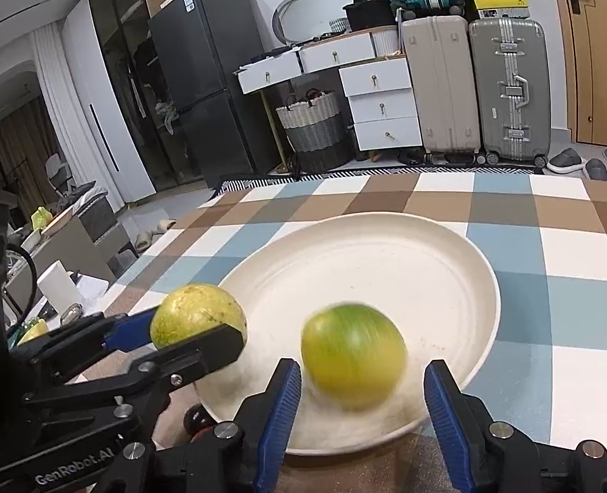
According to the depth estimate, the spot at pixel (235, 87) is 2346 millimeters from the camera.
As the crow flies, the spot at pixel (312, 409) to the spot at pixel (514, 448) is 144 millimeters.
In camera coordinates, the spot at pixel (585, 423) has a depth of 102 millimeters.
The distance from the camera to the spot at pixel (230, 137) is 2596 millimeters.
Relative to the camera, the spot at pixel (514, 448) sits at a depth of 54 millimeters.
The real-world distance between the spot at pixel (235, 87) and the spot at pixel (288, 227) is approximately 2389 millimeters.
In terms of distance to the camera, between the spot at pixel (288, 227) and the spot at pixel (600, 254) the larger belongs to the spot at pixel (288, 227).
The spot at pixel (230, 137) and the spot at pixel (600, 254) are 2729 millimeters apart.
